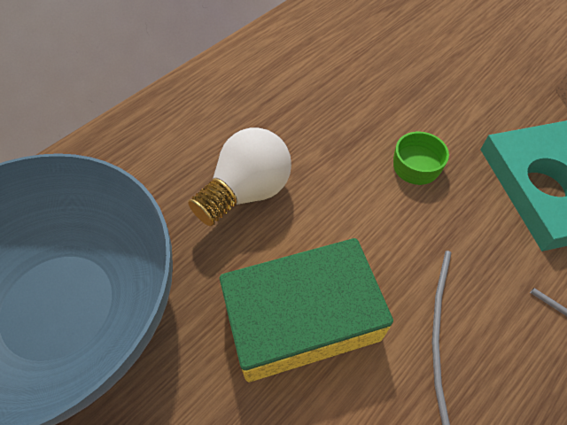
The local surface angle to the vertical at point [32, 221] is 58°.
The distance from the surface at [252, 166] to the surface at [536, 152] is 0.232 meters.
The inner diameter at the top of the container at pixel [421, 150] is 0.039 meters.
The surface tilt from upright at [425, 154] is 89°.
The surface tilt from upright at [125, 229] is 55°.
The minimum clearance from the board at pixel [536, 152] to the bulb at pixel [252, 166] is 0.169 meters.
